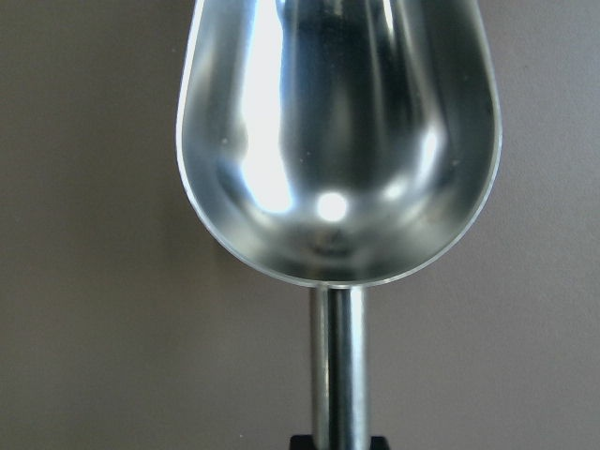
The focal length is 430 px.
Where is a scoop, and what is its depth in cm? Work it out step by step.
Position in the image: (338, 121)
Edges: (205, 225), (470, 225)
Apparent size = 470 - 205 = 265 px
Physical size ~ 7.6 cm
Distance from the camera = focal length * physical size / apparent size = 430 * 7.6 / 265 = 12.3 cm
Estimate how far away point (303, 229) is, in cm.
12.9
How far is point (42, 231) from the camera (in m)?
0.199
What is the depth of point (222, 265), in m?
0.200
